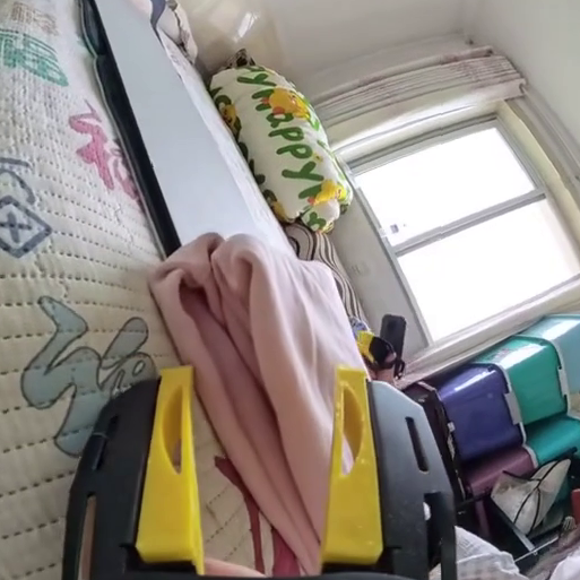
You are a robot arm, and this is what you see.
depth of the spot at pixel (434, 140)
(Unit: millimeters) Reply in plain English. The depth of the spot at pixel (434, 140) is 2279 mm.
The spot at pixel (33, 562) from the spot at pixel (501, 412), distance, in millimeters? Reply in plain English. The Euclidean distance from the spot at pixel (33, 562) to the spot at pixel (501, 412) measures 1615 mm.
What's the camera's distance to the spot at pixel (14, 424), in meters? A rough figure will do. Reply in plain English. The camera sees the spot at pixel (14, 424) at a depth of 0.07 m.
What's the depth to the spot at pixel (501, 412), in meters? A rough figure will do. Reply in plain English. In camera coordinates, the spot at pixel (501, 412) has a depth of 1.19 m.
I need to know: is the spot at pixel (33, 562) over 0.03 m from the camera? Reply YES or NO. YES.
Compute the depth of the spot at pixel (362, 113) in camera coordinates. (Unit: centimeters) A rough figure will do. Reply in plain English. Relative to the camera, the spot at pixel (362, 113) sits at a depth of 209 cm.
